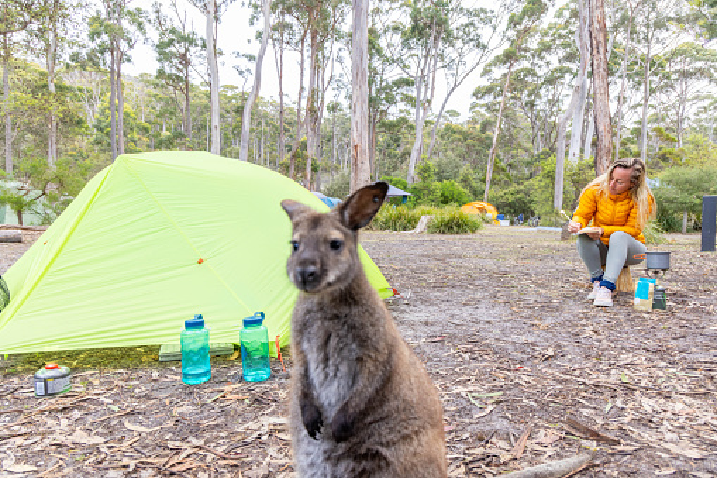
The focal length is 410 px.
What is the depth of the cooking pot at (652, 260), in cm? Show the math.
Edge pixels: (634, 260), (669, 260)
Physical size ≈ 38.6 cm
Size in pixels = 669 - 634 = 35 px
Distance = focal length · physical size / size in pixels = 410 · 38.6 / 35 = 452.2 cm
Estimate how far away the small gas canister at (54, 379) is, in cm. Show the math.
Edge pixels: (33, 379), (70, 379)
Physical size ≈ 23.9 cm
Size in pixels = 70 - 33 = 37 px
Distance = focal length · physical size / size in pixels = 410 · 23.9 / 37 = 264.8 cm
